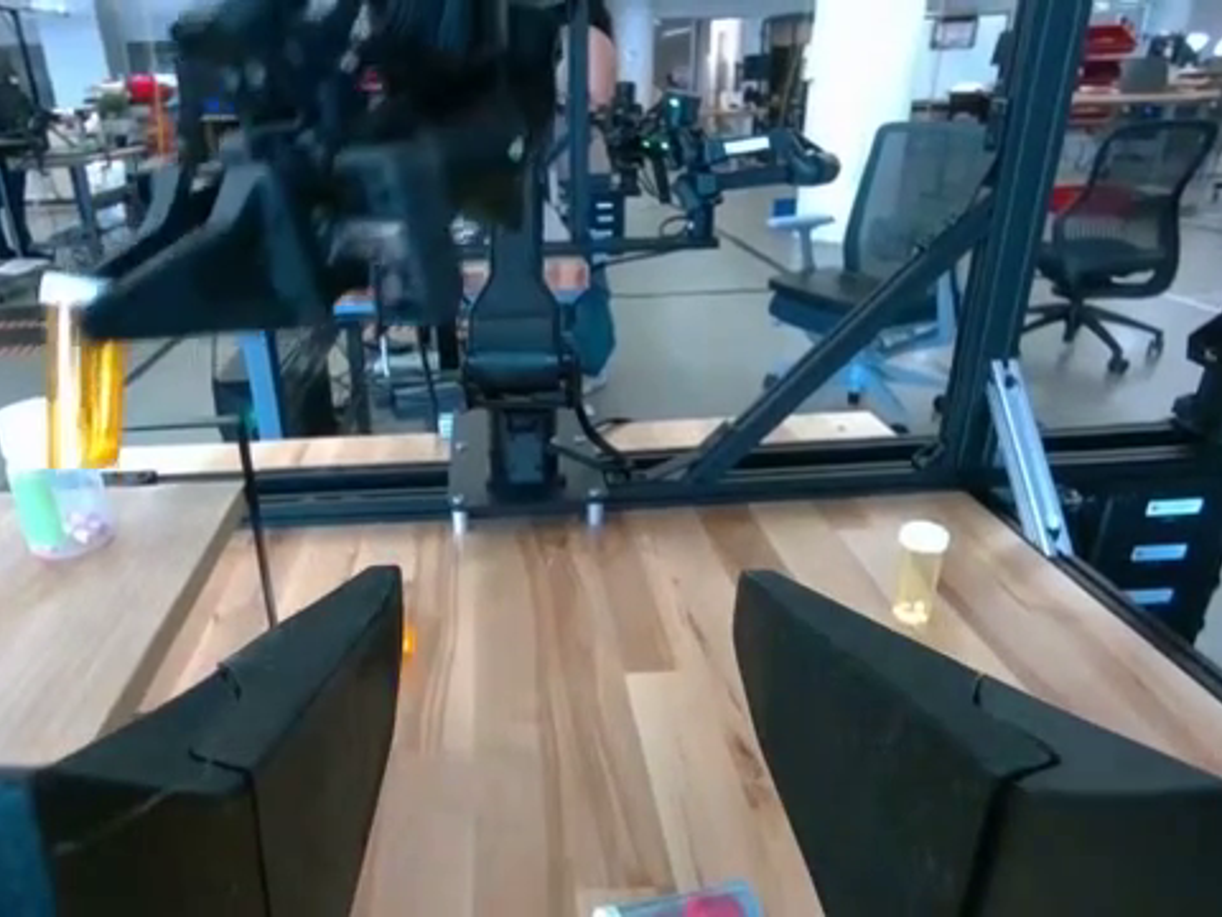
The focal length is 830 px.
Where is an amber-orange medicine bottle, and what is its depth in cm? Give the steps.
Position in the image: (82, 360)
Edges: (81, 277), (87, 466)
Size in pixels = sqrt((87 - 81)^2 + (466 - 277)^2) = 189 px
Real size: about 6.1 cm
Distance = focal length * real size / size in pixels = 830 * 6.1 / 189 = 26.8 cm
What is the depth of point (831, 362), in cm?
63.3
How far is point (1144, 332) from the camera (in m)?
3.520
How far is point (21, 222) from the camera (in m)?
4.927
